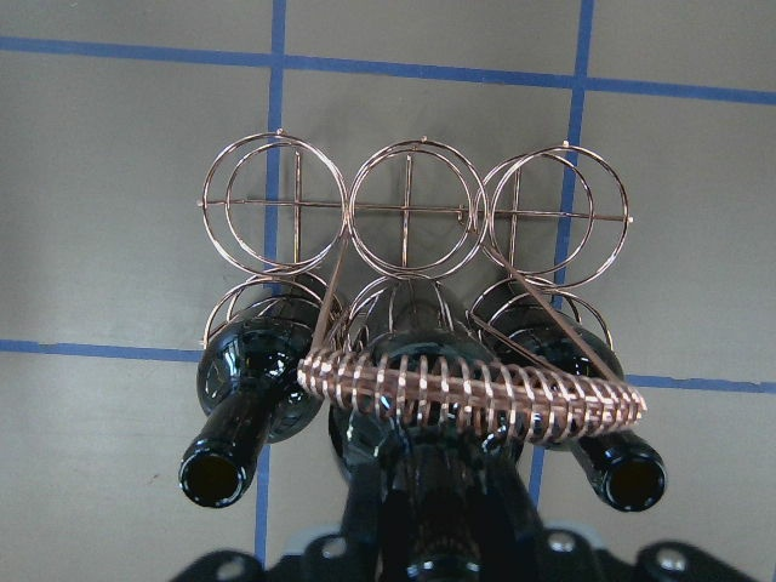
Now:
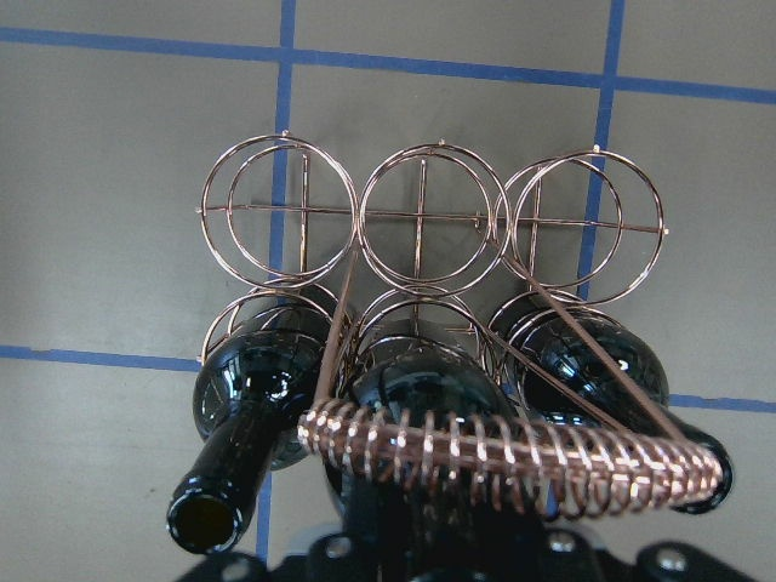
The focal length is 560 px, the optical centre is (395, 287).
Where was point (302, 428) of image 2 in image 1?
[300, 373]
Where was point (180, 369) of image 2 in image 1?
[180, 359]
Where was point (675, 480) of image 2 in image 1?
[606, 411]
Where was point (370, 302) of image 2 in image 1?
[359, 290]
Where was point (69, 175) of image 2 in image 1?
[73, 176]
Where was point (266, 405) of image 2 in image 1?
[264, 381]
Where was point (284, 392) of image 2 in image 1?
[280, 369]
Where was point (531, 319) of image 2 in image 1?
[508, 302]
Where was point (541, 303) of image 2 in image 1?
[518, 289]
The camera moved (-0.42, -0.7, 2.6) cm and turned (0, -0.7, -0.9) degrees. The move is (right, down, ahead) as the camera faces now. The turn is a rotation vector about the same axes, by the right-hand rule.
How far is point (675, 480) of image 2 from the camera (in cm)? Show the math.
Match in image 1: (606, 411)
Lens distortion: small
Corrected for the turn = (606, 411) rotated by (0, 0.7, 0.9) degrees = (612, 415)
Parallax in y = 415 - 480 = -65 px
Pixels from centre = 415 - 287 = 128 px
Depth = (focal length · move down - pixels from centre · move ahead) / parallax = (560 · (-0.7) - 128 · 2.6) / (-65) = (-392 - 332.8) / (-65) = -724.8 / (-65) = 11.2 cm
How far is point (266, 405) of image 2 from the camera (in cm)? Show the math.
Match in image 1: (264, 381)
Lens distortion: small
Corrected for the turn = (264, 381) rotated by (0, 0.7, 0.9) degrees = (270, 379)
Parallax in y = 379 - 405 = -26 px
Pixels from centre = 379 - 287 = 92 px
Depth = (focal length · move down - pixels from centre · move ahead) / parallax = (560 · (-0.7) - 92 · 2.6) / (-26) = (-392 - 239.2) / (-26) = -631.2 / (-26) = 24.3 cm
